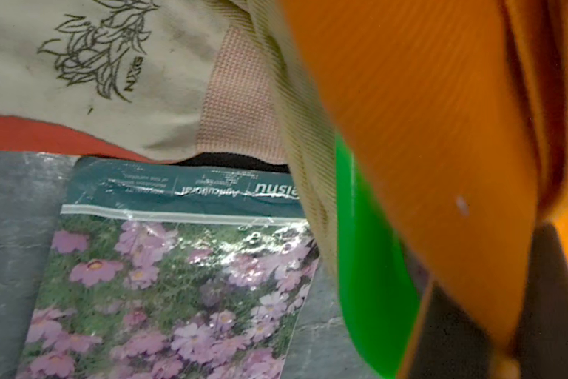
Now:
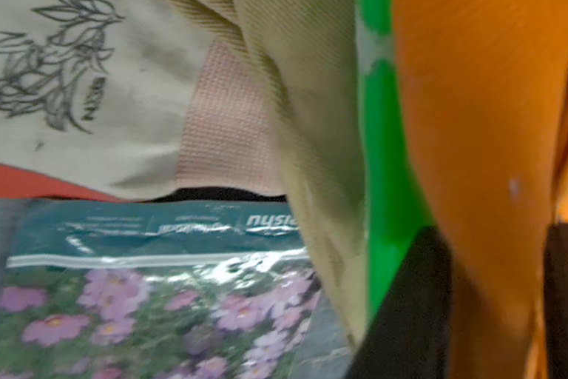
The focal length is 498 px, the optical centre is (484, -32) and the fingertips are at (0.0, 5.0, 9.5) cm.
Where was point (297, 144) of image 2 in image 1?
[296, 116]
